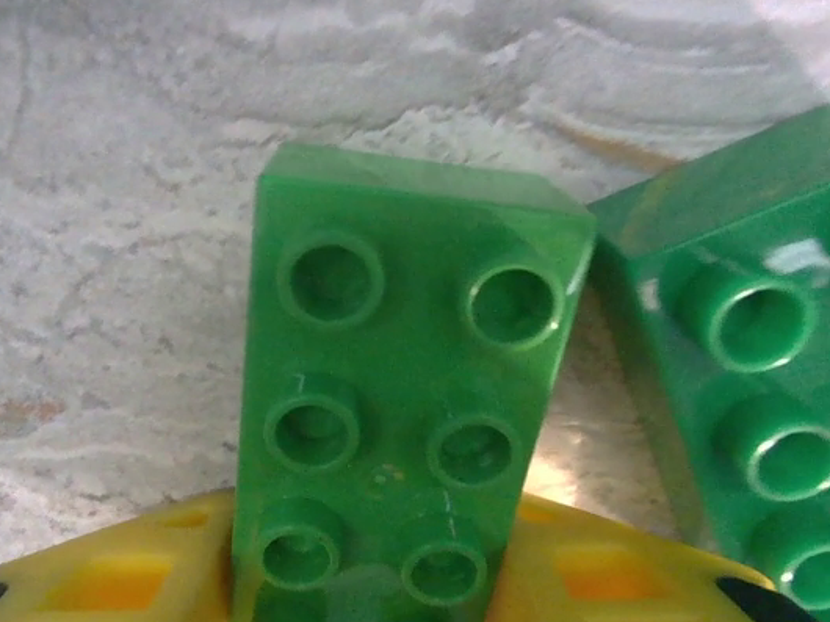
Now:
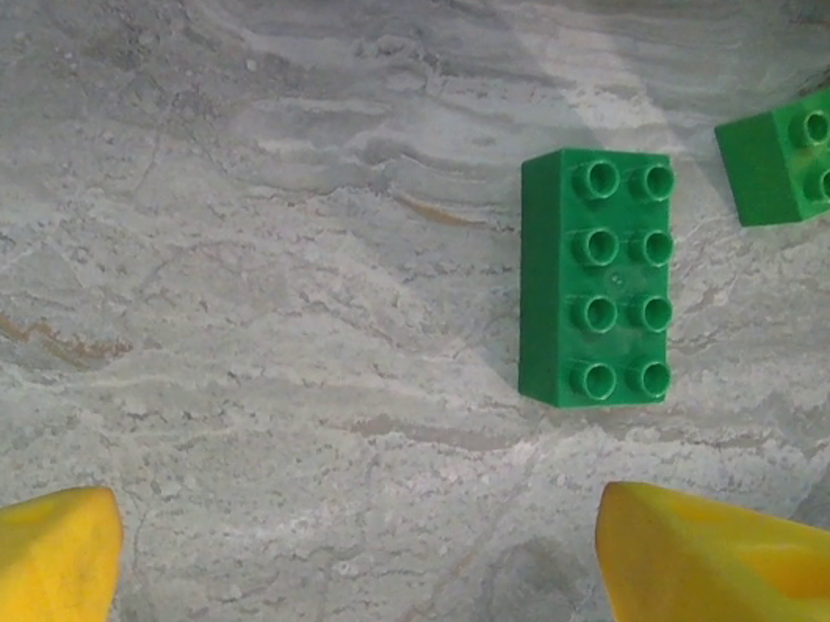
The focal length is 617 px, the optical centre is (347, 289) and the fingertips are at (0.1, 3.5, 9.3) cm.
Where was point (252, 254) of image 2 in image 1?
[241, 255]
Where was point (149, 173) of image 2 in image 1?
[24, 112]
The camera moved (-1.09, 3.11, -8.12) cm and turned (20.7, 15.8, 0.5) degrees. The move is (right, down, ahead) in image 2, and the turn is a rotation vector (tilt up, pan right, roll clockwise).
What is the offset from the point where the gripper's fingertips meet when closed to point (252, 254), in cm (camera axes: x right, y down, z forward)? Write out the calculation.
In image 1: (241, 255)
Lens distortion: small
Corrected for the turn = (241, 255) rotated by (-20.7, -15.8, -0.5) degrees = (40, 495)
Shift in y = 495 − 254 = 241 px
Pixels from centre = 495 − 289 = 206 px
Depth = (focal length × move down − pixels from centre × move ahead) ÷ shift = (617 × 3.11 − 206 × (-8.12)) ÷ 241 = (1918.87 − (-1672.72)) ÷ 241 = 3591.59 ÷ 241 = 14.9 cm
Right of the camera = (x − centre x) × depth ÷ focal length = (252 − 347) × 14.9 ÷ 617 = -2.3 cm
Down from the camera = (y − centre y) × depth ÷ focal length = (254 − 289) × 14.9 ÷ 617 = -0.8 cm
From the fingertips = (right, down, depth) − fingertips = (-2.3, -0.8, 14.9) − (0.1, 3.5, 9.3) = (-2.4, -4.3, 5.6) cm
Would the fingertips close on that exact spot? no
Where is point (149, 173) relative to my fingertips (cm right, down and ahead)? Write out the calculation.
In image 1: (24, 112)
Lens distortion: small
Corrected for the turn = (24, 112) rotated by (-20.7, -15.8, -0.5) degrees = (-218, 332)
Shift in x = -218 − 149 = -367 px
Pixels from centre = -218 − 347 = -565 px
Depth = (focal length × move right − pixels from centre × move ahead) ÷ shift = (617 × (-1.09) − (-565) × (-8.12)) ÷ (-367) = (-672.53 − 4587.8) ÷ (-367) = -5260.33 ÷ (-367) = 14.3 cm
Right of the camera = (x − centre x) × depth ÷ focal length = (149 − 347) × 14.3 ÷ 617 = -4.6 cm
Down from the camera = (y − centre y) × depth ÷ focal length = (173 − 289) × 14.3 ÷ 617 = -2.7 cm
From the fingertips = (right, down, depth) − fingertips = (-4.6, -2.7, 14.3) − (0.1, 3.5, 9.3) = (-4.7, -6.2, 5.0) cm
Would the fingertips close on that exact spot? no
